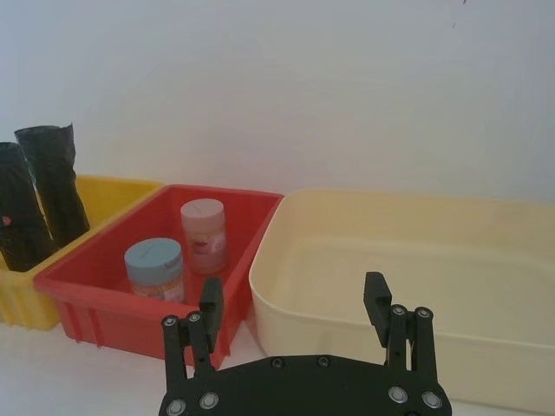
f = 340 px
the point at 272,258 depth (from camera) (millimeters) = 368
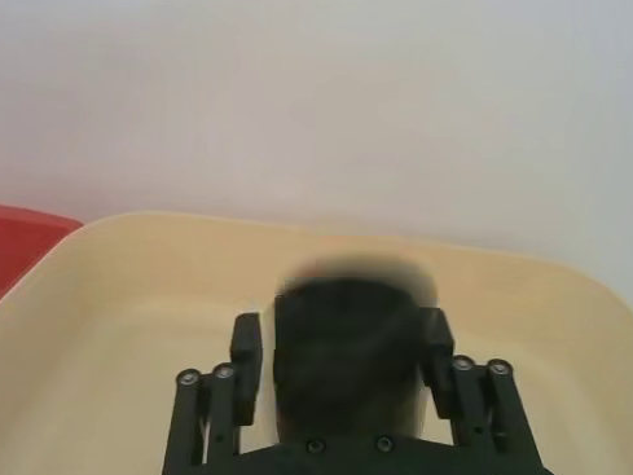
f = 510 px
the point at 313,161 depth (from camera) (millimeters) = 358
